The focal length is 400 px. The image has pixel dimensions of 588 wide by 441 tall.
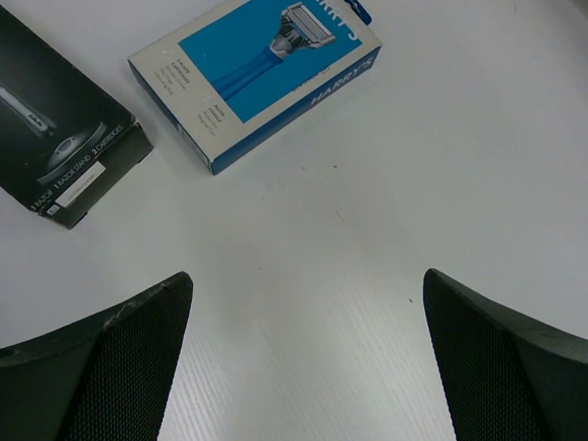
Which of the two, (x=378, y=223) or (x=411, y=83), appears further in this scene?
(x=411, y=83)

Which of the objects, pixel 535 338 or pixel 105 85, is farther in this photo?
pixel 105 85

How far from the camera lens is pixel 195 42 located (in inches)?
13.18

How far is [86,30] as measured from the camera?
0.363 metres

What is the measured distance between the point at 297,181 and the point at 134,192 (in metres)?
0.138

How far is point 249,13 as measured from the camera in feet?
1.138

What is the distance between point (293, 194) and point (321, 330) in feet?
0.391

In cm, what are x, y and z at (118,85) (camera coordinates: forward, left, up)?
(35.5, 15.4, 11.9)

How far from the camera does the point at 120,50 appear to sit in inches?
14.28

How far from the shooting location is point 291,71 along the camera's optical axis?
33.9 centimetres

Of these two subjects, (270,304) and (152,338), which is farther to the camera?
(270,304)

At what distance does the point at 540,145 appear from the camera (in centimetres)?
39.4

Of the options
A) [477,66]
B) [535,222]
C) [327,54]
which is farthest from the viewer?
[477,66]

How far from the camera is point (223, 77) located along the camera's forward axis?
1.086 ft

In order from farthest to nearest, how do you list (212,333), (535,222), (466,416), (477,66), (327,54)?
(477,66), (535,222), (327,54), (212,333), (466,416)

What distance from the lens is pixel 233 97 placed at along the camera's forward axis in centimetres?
32.8

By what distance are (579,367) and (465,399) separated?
2.06 inches

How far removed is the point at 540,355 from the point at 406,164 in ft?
1.038

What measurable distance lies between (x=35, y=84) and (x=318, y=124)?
22.4 centimetres

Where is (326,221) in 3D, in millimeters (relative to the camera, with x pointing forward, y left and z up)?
(351, -29, -1)

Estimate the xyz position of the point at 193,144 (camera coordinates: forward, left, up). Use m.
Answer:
(0.320, 0.080, 0.061)

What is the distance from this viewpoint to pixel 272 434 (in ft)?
1.009

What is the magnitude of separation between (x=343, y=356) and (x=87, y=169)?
24.3 centimetres
